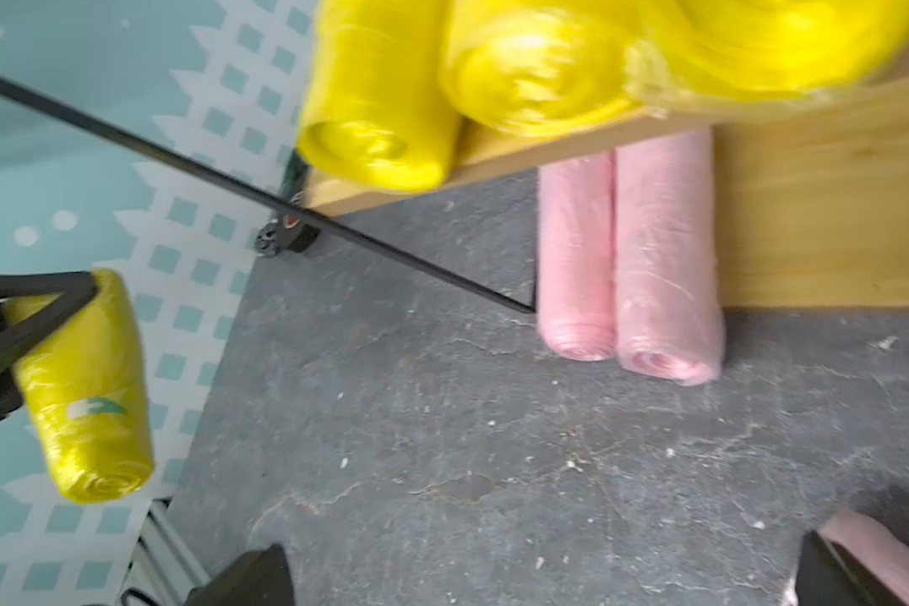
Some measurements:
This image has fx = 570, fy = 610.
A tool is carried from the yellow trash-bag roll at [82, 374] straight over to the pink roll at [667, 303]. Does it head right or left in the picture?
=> right
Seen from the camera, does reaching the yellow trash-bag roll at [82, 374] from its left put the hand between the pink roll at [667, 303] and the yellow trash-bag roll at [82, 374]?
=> no
